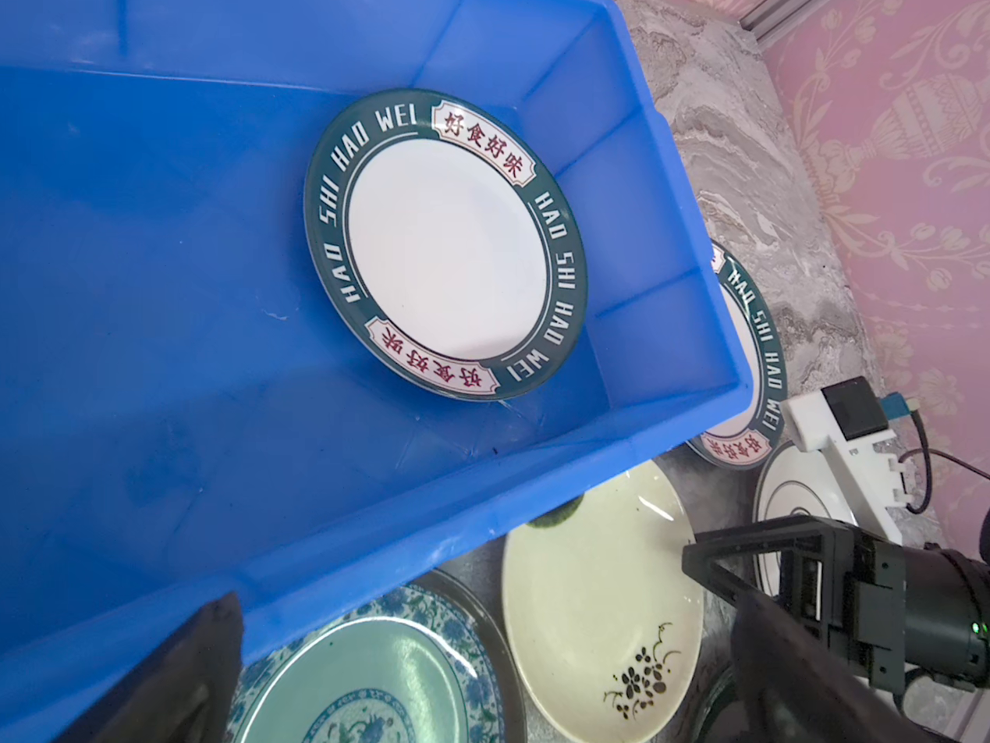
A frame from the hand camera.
depth check: moving the white black-ringed plate located at column 734, row 443 to the blue plastic bin located at column 79, row 424, does it go closer to the camera or farther from it?
=> Closer.
On which side of the blue plastic bin located at column 79, row 424 do the gripper's jaws appear in the photo, left or right?
=> Right.
Taking the blue plastic bin located at column 79, row 424 as the reference point, is the white black-ringed plate located at column 734, row 443 to the right or to the left in the picture?
=> Right.
